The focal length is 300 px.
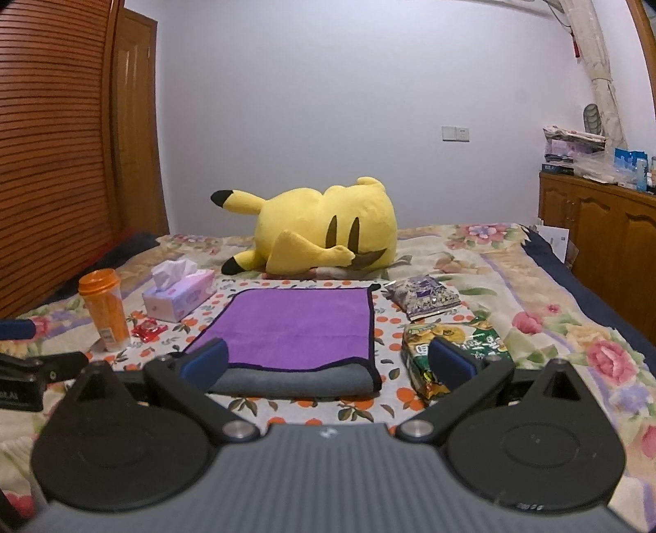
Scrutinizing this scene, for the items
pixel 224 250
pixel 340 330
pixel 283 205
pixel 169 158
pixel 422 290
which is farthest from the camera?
pixel 169 158

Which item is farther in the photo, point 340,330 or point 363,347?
point 340,330

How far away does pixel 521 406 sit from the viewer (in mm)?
55

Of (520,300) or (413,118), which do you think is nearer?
(520,300)

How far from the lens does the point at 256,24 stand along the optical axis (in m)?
1.476

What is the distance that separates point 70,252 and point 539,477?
1128 mm

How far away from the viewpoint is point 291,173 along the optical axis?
1810mm

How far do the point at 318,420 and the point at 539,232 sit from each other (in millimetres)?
1705

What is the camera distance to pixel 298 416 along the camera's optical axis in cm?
32.0

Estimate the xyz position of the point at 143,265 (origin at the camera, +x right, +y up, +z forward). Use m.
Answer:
(-0.597, 0.008, 0.846)

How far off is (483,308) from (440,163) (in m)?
1.363

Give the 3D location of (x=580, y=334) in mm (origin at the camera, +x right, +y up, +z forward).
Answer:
(480, -126, 423)

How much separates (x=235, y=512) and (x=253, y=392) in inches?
13.78

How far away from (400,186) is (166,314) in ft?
5.035

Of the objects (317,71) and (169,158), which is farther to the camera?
(169,158)

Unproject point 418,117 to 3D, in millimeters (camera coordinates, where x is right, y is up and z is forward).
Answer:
(527, 890, 1588)

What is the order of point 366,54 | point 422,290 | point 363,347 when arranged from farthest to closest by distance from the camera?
1. point 366,54
2. point 422,290
3. point 363,347

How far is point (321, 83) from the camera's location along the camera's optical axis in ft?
5.215

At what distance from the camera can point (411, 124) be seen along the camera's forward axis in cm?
160.7

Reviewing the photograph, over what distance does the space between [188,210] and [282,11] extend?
154.8 cm

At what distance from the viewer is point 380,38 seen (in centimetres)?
144.0

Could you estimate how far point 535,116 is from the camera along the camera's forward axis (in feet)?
4.684

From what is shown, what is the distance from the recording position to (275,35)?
59.03 inches
